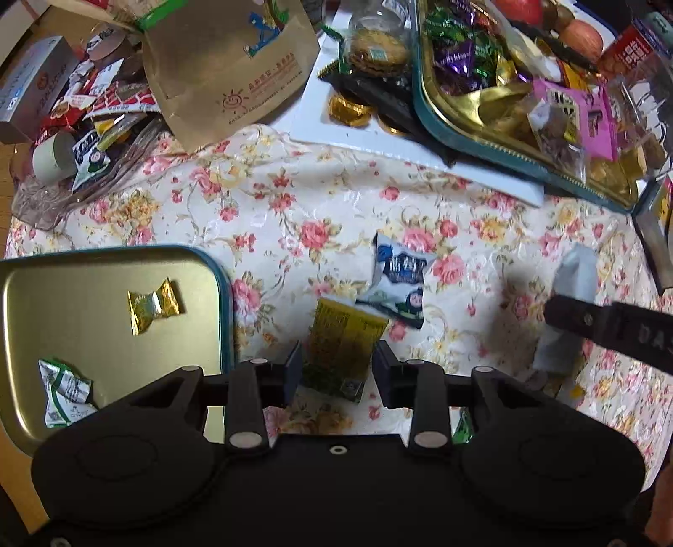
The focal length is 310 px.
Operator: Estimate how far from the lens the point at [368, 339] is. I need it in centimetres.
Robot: About 21.0 cm.
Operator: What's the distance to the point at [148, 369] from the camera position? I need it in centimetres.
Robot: It's roughly 20.2 cm from the lens.
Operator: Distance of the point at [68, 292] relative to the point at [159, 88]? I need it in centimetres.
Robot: roughly 18.8 cm
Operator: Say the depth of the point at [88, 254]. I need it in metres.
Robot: It's 0.196 m away.
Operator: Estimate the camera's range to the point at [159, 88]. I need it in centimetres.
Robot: I'd estimate 16.6 cm.
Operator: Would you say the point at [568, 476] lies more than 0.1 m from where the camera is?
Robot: no
